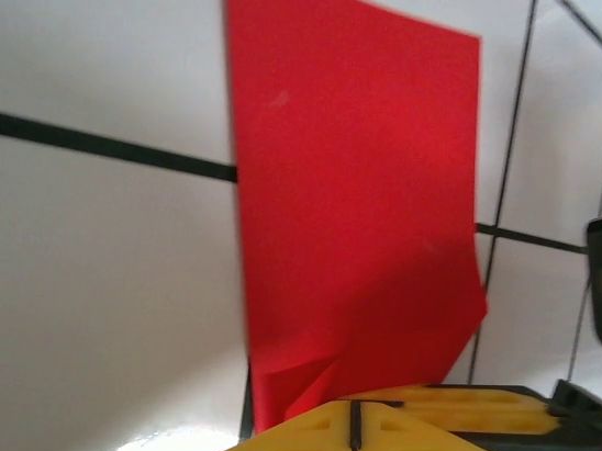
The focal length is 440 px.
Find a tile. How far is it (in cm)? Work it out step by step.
Position in the image: (572, 81)
Edges: (545, 236), (582, 30)
Span in the image = √((582 - 545)² + (236 - 30)²) = 209 px
Real span ≈ 9.4 cm
Distance from the camera = focal length · real span / span in the image = 440 · 9.4 / 209 = 19.8 cm
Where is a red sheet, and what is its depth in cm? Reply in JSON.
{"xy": [355, 93], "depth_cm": 11.9}
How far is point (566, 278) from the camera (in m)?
0.221
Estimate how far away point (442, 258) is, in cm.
15.3
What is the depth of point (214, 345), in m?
0.104
